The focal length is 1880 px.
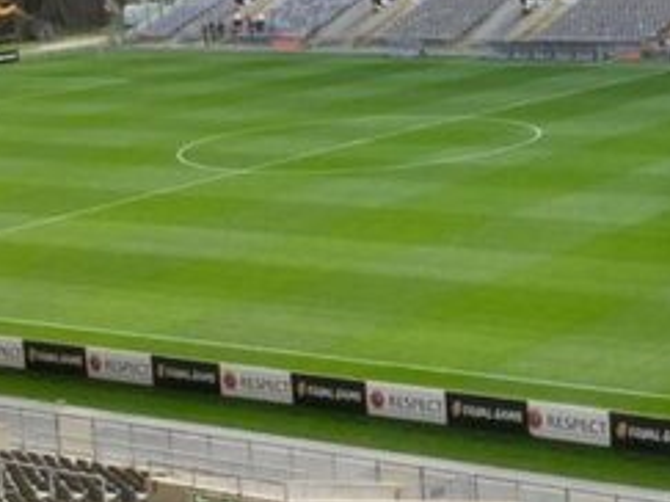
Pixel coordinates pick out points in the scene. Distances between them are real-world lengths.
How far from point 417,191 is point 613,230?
7.11m

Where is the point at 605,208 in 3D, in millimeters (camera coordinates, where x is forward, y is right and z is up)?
(41384, 5965, 939)

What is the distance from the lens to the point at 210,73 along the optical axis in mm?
72373

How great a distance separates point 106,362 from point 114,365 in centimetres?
18

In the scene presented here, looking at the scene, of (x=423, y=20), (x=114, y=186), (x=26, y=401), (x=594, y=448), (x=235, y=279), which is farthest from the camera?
(x=423, y=20)

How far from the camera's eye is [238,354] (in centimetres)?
3321

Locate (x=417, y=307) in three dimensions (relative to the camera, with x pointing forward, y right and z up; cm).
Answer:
(3498, 153, -105)

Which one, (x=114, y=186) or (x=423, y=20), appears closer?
(x=114, y=186)

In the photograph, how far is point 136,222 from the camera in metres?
44.5

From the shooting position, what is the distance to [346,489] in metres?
25.9

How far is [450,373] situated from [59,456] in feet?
21.1

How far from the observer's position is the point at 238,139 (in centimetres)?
5527

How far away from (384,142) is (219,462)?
84.9 ft

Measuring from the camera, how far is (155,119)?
199 ft

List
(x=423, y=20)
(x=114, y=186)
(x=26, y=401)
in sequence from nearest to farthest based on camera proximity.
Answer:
(x=26, y=401) → (x=114, y=186) → (x=423, y=20)

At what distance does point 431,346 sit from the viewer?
107 feet

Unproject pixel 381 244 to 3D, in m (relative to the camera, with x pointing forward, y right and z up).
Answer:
(40.07, 1.00, 0.15)

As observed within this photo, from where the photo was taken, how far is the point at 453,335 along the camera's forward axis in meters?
33.0

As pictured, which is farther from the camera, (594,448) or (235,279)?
(235,279)

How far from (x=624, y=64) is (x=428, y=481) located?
1670 inches

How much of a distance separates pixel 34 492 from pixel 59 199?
24.7 meters

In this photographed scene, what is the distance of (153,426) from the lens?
29.5 metres
